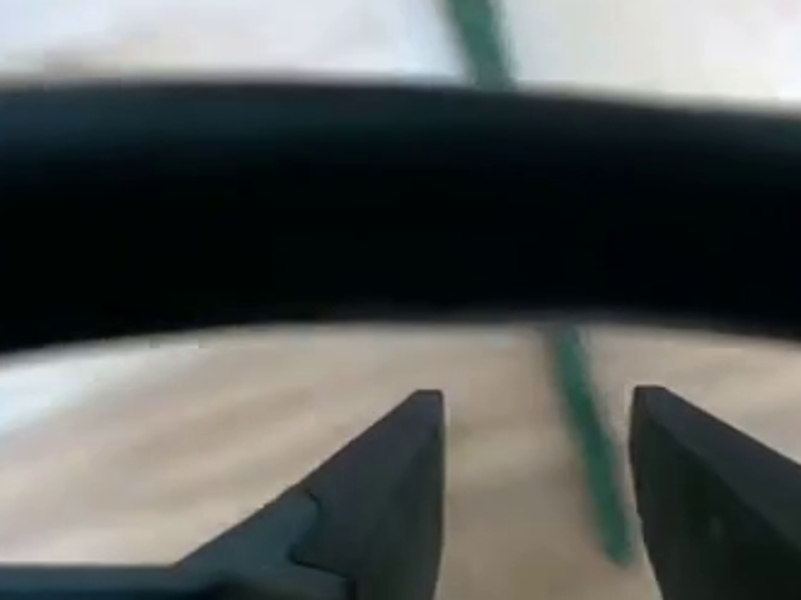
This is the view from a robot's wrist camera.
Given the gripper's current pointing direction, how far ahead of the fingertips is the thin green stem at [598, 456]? 8mm
